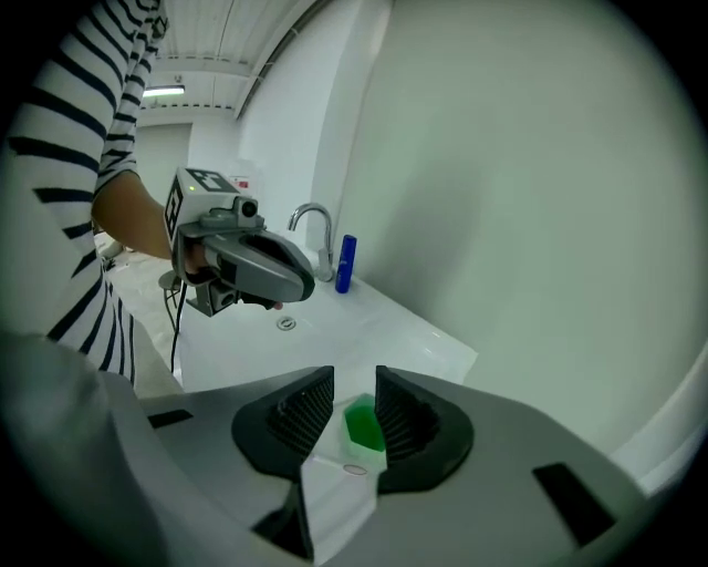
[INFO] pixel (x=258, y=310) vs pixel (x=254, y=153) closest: pixel (x=258, y=310)
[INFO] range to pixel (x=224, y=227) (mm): 147
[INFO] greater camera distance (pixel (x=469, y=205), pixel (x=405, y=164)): pixel (x=405, y=164)
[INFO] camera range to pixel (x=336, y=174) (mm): 689
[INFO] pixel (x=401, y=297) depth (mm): 619
